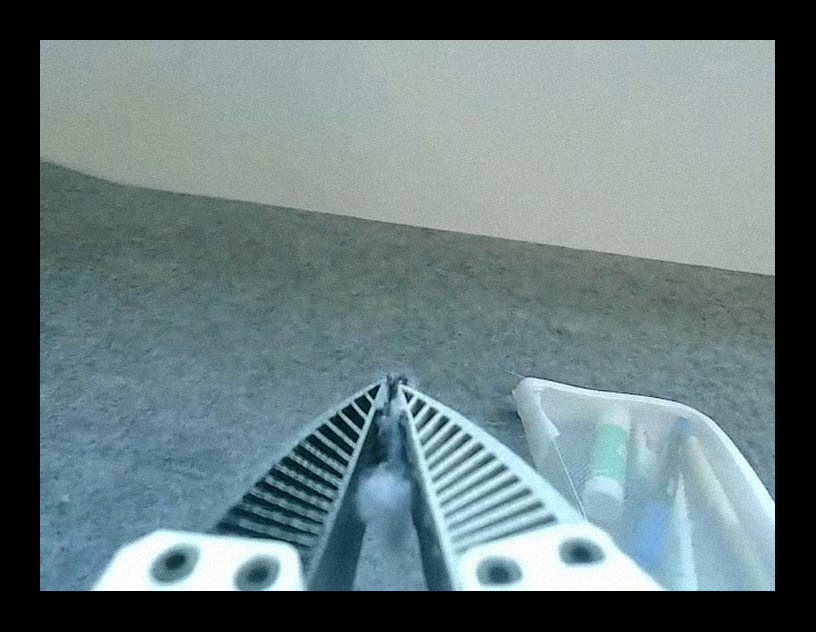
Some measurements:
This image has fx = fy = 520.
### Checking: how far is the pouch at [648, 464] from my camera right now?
34 cm

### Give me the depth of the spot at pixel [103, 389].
34 cm

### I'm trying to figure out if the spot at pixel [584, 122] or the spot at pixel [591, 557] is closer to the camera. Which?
The spot at pixel [591, 557]

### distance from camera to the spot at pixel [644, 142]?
44 cm

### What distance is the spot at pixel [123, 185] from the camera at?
57 cm

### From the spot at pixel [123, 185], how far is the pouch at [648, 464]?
57 cm

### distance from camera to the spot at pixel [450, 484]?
9 cm

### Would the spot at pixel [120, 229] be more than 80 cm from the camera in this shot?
No

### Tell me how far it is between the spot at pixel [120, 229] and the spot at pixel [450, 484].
50 cm

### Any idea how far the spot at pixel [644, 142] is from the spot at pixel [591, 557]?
44 cm

